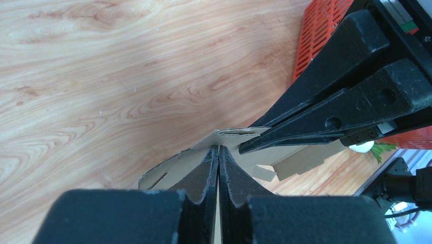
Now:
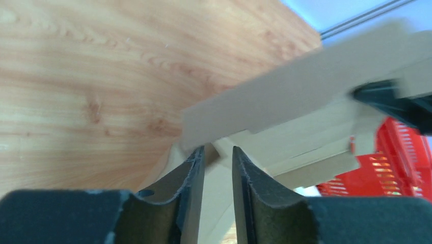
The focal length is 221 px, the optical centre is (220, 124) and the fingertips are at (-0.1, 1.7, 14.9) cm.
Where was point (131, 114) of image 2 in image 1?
[138, 171]
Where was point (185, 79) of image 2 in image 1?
[168, 107]
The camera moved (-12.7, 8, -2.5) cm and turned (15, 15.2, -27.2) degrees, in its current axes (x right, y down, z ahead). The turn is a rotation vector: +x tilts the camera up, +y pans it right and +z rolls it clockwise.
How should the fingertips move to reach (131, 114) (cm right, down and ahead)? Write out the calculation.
Same point in image 1: (138, 171)
Lens distortion: small
Without the rotation = (138, 171) rotated by (-15, -15.2, 27.2) degrees = (22, 176)
Shift in x = 22 − 131 = -109 px
Pixels from centre = 22 − 220 = -198 px
Depth = (focal length × move right − pixels from centre × move ahead) / shift = (221 × (-12.7) − (-198) × (-2.5)) / (-109) = (-2806.7 − 495) / (-109) = -3301.7 / (-109) = 30.3 cm
Right of the camera = (x − centre x) × depth / focal length = (131 − 220) × 30.3 / 221 = -12.2 cm
Down from the camera = (y − centre y) × depth / focal length = (114 − 124) × 30.3 / 221 = -1.4 cm
Offset = (right, down, depth) − fingertips = (-12.2, -1.4, 30.3) − (-0.1, 1.7, 14.9) = (-12.1, -3.1, 15.4) cm
Between the fingers? no
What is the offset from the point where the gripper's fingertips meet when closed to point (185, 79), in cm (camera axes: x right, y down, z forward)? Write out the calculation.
Same point in image 1: (168, 107)
Lens distortion: small
Without the rotation = (168, 107) rotated by (-15, -15.2, 27.2) degrees = (104, 125)
Shift in x = 104 − 185 = -81 px
Pixels from centre = 104 − 220 = -116 px
Depth = (focal length × move right − pixels from centre × move ahead) / shift = (221 × (-12.7) − (-116) × (-2.5)) / (-81) = (-2806.7 − 290) / (-81) = -3096.7 / (-81) = 38.2 cm
Right of the camera = (x − centre x) × depth / focal length = (185 − 220) × 38.2 / 221 = -6.0 cm
Down from the camera = (y − centre y) × depth / focal length = (79 − 124) × 38.2 / 221 = -7.8 cm
Offset = (right, down, depth) − fingertips = (-6.0, -7.8, 38.2) − (-0.1, 1.7, 14.9) = (-5.9, -9.5, 23.3) cm
Between the fingers? no
